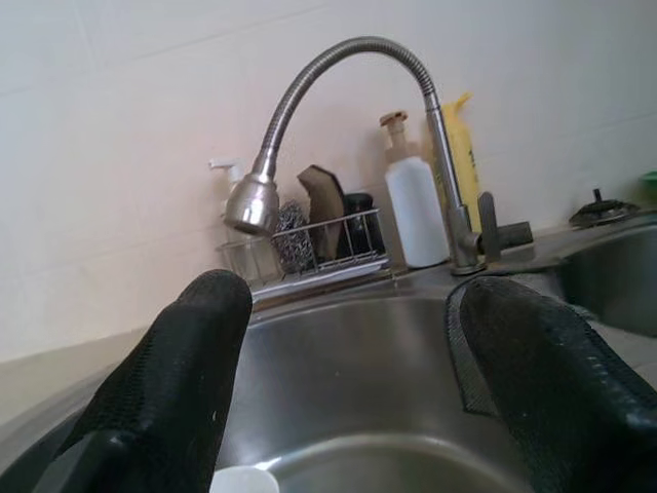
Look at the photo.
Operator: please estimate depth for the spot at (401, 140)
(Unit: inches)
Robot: 20.4
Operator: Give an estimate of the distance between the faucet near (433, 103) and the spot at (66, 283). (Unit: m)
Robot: 0.527
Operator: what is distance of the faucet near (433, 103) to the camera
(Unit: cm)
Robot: 44.1
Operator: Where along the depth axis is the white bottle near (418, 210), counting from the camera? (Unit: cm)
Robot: 50.0
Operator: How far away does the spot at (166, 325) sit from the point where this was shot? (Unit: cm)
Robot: 7.1
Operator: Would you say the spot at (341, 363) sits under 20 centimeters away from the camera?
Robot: no
